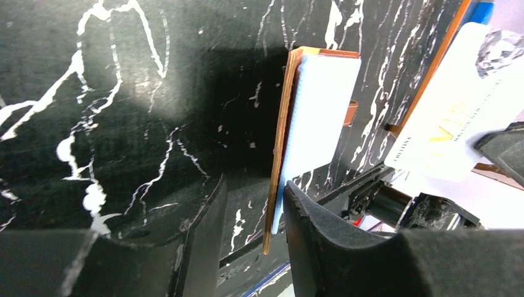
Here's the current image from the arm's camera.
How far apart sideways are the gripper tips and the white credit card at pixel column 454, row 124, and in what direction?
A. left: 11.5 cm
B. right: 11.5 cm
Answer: B
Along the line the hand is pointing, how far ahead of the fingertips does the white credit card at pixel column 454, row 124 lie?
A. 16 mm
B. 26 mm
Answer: B
